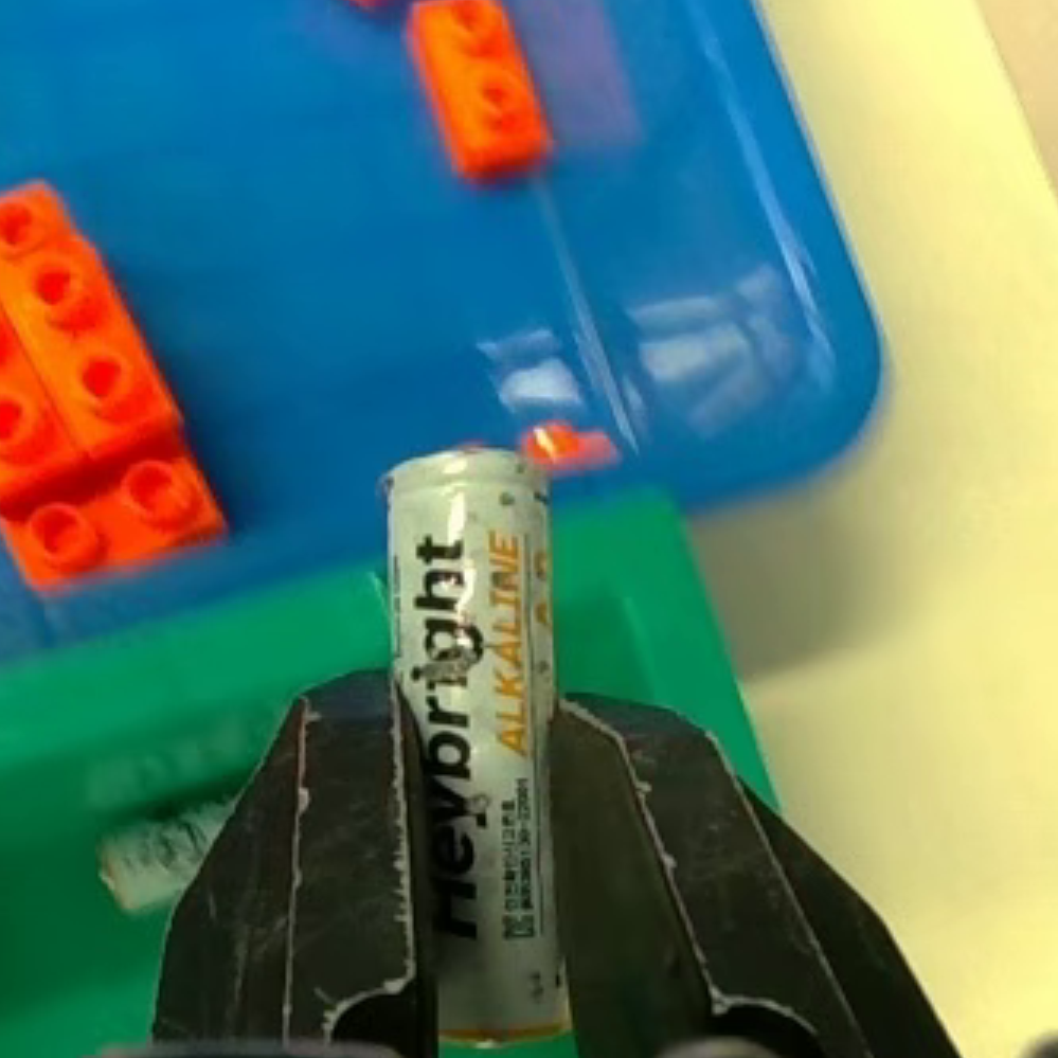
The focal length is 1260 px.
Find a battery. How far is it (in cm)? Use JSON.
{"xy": [468, 509], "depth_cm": 10.3}
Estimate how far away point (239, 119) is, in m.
0.232
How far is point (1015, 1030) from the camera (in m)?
0.220
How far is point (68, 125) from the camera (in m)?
0.226
